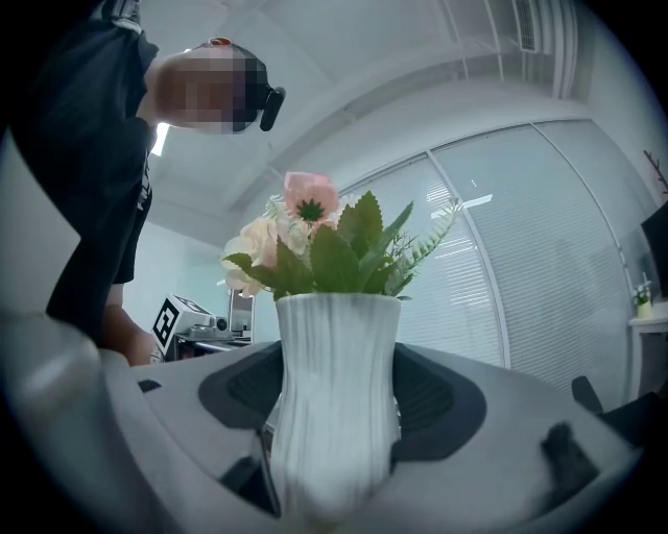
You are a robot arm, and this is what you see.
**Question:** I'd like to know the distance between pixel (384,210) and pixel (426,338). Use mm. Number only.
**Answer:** 911

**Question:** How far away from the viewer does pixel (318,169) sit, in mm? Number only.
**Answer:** 1719

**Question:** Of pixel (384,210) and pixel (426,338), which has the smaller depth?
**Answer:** pixel (426,338)

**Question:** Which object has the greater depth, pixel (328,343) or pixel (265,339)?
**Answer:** pixel (265,339)

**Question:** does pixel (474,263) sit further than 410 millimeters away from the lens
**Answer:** Yes

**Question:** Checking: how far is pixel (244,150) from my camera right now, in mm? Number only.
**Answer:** 1741

